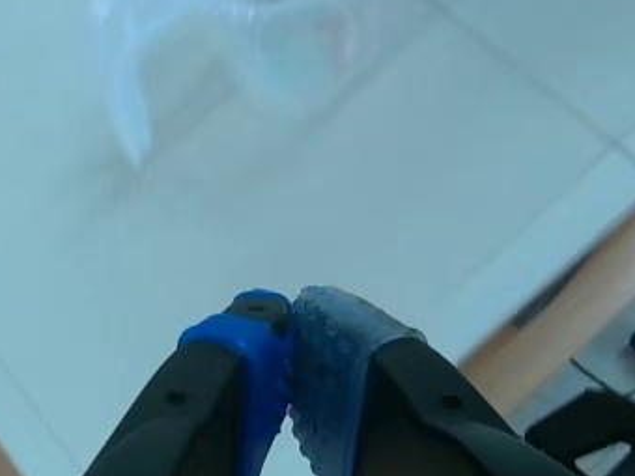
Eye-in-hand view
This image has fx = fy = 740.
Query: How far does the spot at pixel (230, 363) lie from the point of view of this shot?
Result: 10.2 cm
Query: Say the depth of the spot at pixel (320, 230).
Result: 31.6 cm
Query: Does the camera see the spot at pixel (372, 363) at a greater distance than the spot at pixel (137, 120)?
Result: No
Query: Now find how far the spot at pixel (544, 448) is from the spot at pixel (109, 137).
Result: 41.6 cm
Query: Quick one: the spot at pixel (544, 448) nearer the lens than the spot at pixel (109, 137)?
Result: No
